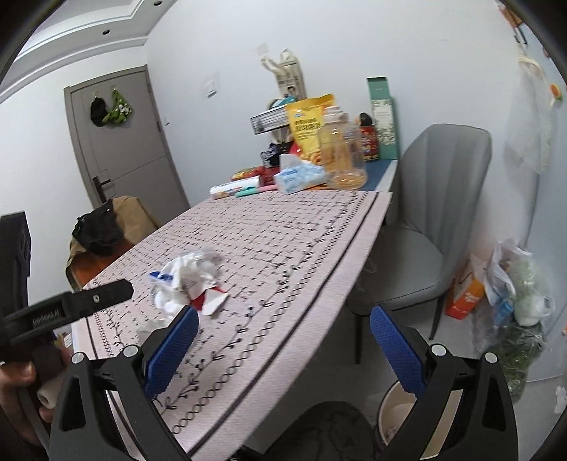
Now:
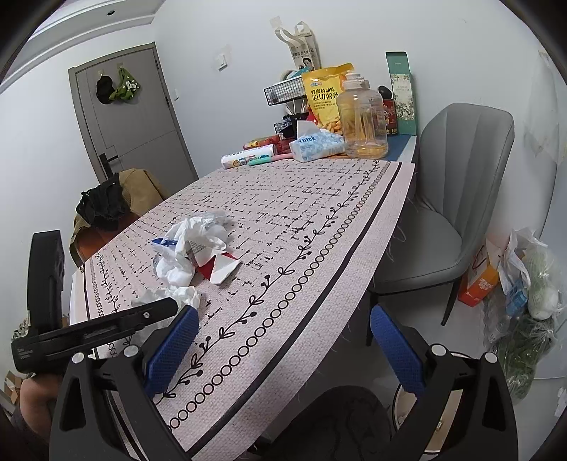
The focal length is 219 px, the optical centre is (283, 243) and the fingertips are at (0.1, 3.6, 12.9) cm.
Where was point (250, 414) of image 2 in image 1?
[238, 421]
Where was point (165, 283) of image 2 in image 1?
[163, 313]
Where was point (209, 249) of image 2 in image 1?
[200, 284]
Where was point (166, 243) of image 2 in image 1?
[163, 277]
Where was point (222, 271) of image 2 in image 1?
[212, 303]
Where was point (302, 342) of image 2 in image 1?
[279, 362]
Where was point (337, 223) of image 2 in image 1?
[313, 258]
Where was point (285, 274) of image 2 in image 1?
[266, 306]
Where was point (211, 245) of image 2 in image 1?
[202, 280]
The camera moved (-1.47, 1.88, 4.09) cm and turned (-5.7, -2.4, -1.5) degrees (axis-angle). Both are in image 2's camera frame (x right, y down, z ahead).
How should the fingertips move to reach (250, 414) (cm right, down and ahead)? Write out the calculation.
Match in image 1: (238, 421)
Lens distortion: too large to triangulate
Depth by eye ≈ 12.7 cm
Right of the camera ≈ -2.6 cm
Down from the camera ≈ 13.1 cm
From the fingertips = (right, down, depth) - fingertips = (-2.6, 13.1, 12.7) - (0.1, 3.6, 12.9) = (-2.7, 9.5, -0.2) cm
If I closed now, would that point be between the fingertips? no
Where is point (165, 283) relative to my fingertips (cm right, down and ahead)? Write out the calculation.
Match in image 1: (163, 313)
Lens distortion: too large to triangulate
Depth by eye ≈ 27.4 cm
Right of the camera ≈ -16.8 cm
Down from the camera ≈ 5.7 cm
From the fingertips = (right, down, depth) - fingertips = (-16.8, 5.7, 27.4) - (0.1, 3.6, 12.9) = (-16.9, 2.1, 14.5) cm
If I closed now, would that point be between the fingertips? no
